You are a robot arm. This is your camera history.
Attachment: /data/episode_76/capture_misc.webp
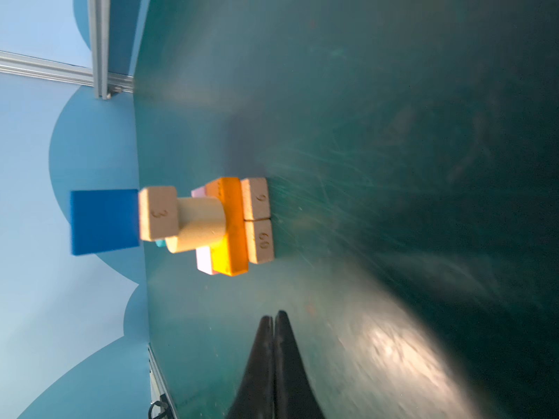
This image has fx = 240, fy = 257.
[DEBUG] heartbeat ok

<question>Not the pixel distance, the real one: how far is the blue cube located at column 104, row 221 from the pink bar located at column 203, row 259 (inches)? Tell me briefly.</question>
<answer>~2.9 in</answer>
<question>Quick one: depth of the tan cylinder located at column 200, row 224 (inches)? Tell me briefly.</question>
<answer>5.2 in.</answer>
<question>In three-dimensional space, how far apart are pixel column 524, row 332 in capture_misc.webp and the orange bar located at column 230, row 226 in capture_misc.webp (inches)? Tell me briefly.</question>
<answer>It comes to 5.0 in.</answer>
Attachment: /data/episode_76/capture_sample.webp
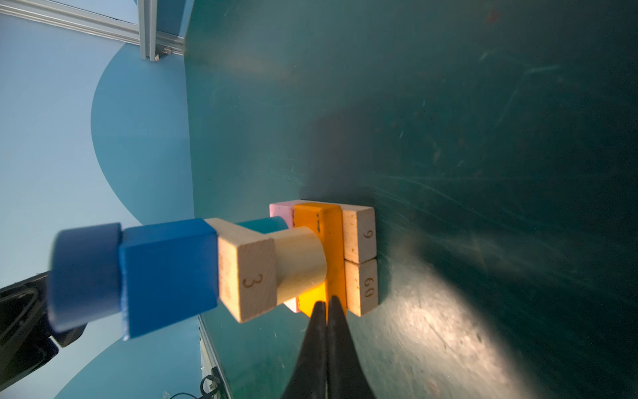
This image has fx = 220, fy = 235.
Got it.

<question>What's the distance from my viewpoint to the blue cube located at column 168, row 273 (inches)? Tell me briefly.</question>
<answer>Its depth is about 3.1 in.</answer>
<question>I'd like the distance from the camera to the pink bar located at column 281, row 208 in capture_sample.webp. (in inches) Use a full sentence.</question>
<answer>The pink bar located at column 281, row 208 in capture_sample.webp sits about 5.5 in away.</answer>
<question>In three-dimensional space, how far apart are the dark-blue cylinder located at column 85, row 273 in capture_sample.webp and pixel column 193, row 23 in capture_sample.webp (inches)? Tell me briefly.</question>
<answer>About 22.5 in apart.</answer>
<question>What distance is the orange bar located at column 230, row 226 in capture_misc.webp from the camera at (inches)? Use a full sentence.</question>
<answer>The orange bar located at column 230, row 226 in capture_misc.webp sits about 5.8 in away.</answer>
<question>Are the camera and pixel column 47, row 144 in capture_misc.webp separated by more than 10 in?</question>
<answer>Yes</answer>
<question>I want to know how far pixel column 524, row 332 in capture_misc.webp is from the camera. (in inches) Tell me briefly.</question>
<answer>It's about 2.7 in away.</answer>
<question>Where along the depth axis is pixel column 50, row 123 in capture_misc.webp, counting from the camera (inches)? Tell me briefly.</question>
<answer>21.9 in, roughly.</answer>
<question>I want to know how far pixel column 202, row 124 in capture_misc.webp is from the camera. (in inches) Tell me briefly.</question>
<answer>Maybe 9.3 in.</answer>
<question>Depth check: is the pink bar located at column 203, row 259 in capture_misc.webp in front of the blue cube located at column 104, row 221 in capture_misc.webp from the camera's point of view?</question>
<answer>No</answer>
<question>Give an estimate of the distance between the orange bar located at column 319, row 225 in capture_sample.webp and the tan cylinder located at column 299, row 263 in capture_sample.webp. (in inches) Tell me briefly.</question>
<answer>Around 0.8 in.</answer>
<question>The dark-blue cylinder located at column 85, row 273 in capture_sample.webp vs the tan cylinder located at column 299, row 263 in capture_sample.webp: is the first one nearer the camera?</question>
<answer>Yes</answer>
